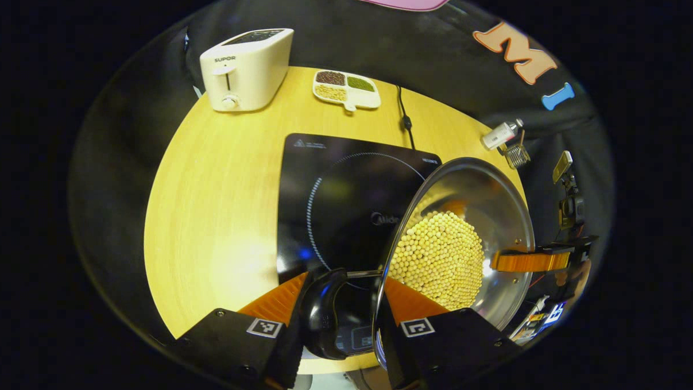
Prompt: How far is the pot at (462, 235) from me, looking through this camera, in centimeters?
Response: 19.6 centimeters.

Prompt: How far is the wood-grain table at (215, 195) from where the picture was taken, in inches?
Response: 8.1 inches.

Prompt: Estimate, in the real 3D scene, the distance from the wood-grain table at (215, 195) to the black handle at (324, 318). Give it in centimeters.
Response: 22.2 centimeters.

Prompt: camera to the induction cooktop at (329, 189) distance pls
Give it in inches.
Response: 8.4 inches.

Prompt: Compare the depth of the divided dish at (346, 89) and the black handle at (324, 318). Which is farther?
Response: The divided dish.

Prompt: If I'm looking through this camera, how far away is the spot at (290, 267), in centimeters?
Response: 16.9 centimeters.

